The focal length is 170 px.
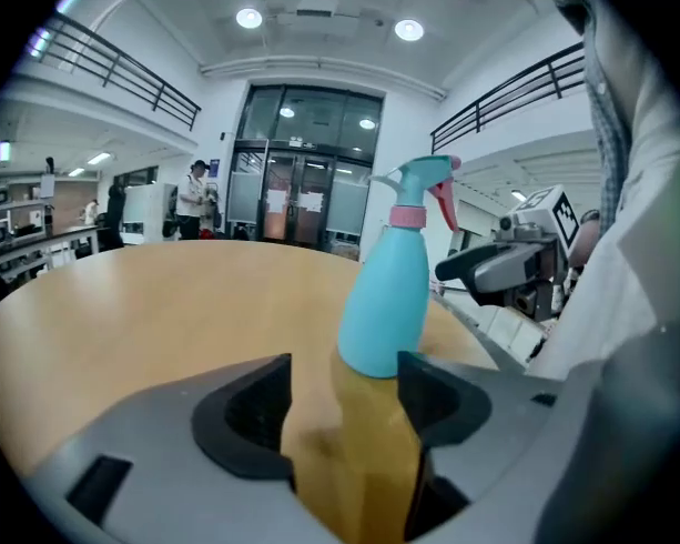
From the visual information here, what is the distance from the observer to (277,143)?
3113mm

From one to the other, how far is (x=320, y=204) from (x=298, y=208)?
481 mm

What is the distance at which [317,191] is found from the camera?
3.507m

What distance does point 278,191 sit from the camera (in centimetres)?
343.6

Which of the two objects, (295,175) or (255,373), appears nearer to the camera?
(255,373)

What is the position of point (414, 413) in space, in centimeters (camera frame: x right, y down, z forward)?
(3.7, 7.1, 6.4)

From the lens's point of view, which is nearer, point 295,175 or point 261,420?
point 261,420

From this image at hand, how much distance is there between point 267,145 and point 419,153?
3241 mm

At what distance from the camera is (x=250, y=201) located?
11.265ft

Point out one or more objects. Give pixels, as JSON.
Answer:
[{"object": "person", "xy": [193, 197]}, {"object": "bottle", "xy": [387, 301]}]

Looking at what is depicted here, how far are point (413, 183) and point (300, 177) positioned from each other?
3.972m

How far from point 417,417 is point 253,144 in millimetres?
4700

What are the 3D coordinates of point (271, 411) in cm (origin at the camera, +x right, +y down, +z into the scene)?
(-3.1, 6.2, 5.9)

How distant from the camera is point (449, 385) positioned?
4.7 centimetres

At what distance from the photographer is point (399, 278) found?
132 mm

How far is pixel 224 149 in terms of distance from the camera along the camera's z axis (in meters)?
2.788

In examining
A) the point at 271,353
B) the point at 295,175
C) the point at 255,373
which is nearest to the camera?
the point at 255,373

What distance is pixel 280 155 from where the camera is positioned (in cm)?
321.3
